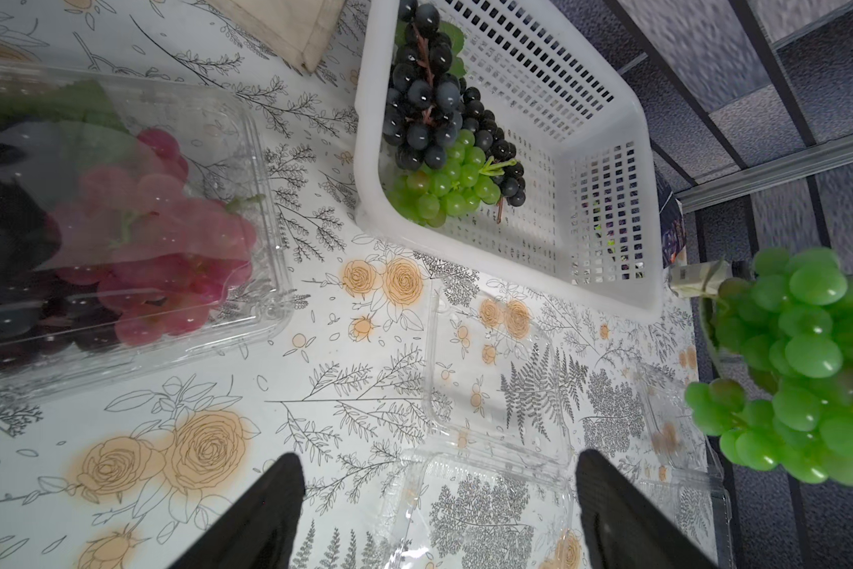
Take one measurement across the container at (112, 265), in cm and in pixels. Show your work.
Physical span: about 16.8 cm
Edges: (115, 75), (115, 377)
Span in pixels = 377 - 75 = 302 px
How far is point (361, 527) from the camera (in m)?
0.248
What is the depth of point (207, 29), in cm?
24.5
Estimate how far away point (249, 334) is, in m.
0.228
